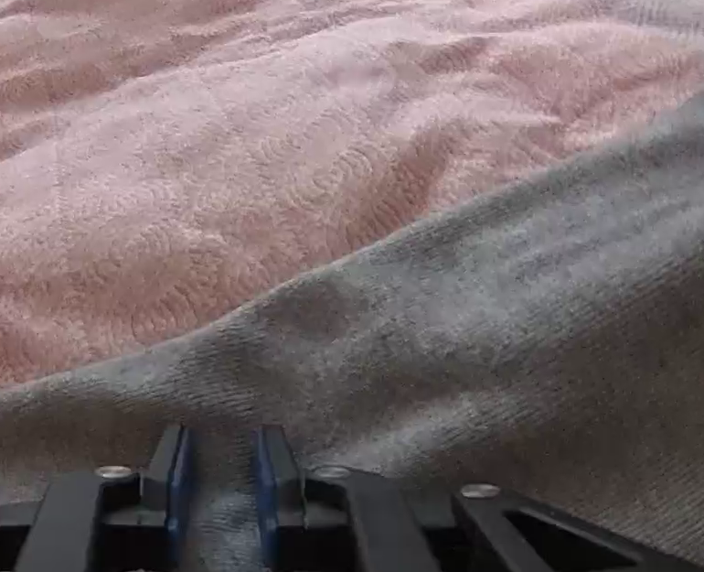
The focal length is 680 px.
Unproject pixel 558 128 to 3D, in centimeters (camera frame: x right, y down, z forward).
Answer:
(7.6, -5.6, 23.5)

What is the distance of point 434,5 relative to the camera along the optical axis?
32.5 cm

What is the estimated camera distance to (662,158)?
0.19 m

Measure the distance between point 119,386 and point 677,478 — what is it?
12.8 centimetres

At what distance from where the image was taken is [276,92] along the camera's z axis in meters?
0.27

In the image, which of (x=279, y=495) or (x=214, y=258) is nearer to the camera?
(x=279, y=495)

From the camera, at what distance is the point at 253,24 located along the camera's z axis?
0.34 meters

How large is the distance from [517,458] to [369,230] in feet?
0.29

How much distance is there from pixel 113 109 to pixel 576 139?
0.20 metres

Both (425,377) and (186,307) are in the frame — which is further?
(186,307)

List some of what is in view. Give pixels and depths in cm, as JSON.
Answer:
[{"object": "pink quilt", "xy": [159, 64], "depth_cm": 32.3}, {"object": "folded grey knitted garment", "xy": [570, 339], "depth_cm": 14.8}]

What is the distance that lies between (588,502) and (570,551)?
56 millimetres

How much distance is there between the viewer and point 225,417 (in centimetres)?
14.1

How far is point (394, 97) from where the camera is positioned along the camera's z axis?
0.26 m

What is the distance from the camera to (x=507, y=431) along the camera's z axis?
13.8 centimetres

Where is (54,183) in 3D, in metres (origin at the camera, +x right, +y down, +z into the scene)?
(-0.116, -0.041, 0.248)

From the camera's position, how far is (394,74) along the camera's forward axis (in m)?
0.27

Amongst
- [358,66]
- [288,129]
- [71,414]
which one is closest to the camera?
[71,414]
